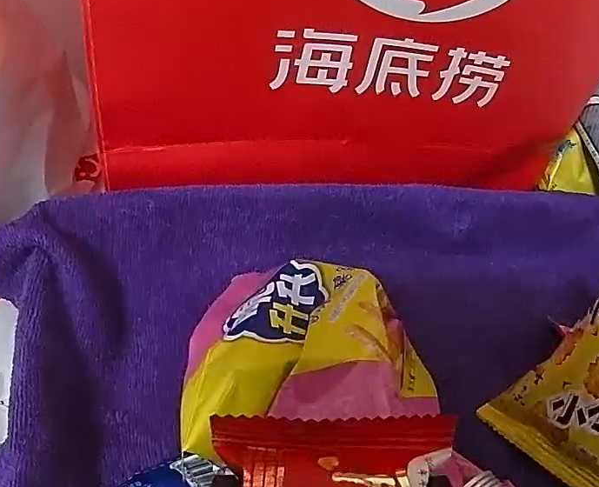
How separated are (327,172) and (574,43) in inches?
4.90

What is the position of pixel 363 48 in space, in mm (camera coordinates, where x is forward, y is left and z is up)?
(190, -23, 74)

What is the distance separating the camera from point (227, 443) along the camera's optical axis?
11.1 centimetres

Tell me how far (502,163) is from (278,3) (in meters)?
0.139

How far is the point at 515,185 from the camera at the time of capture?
0.876 feet

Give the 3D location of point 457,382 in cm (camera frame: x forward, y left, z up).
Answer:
(20.9, -6.6, -5.6)

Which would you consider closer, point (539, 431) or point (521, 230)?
point (539, 431)

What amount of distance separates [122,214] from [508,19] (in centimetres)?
16.8

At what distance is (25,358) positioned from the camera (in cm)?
15.5

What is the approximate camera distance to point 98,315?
0.189m

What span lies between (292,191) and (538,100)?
0.392 ft

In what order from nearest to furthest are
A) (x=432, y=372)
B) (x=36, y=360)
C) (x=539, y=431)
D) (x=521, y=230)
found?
(x=36, y=360)
(x=539, y=431)
(x=432, y=372)
(x=521, y=230)

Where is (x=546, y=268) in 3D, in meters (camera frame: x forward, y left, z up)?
(0.256, -0.127, -0.009)

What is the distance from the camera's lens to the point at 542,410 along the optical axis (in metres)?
0.179

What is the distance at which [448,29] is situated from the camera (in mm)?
187

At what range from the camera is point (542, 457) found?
0.177 metres

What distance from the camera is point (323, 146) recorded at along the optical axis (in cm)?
22.4

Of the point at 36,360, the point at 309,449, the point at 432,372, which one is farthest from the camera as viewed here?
the point at 432,372

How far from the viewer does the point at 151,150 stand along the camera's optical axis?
0.208 m

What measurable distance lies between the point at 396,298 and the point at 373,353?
0.310 feet

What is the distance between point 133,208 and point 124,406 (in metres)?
0.076

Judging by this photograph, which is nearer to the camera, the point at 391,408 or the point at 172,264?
the point at 391,408

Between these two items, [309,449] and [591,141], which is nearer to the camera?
[309,449]
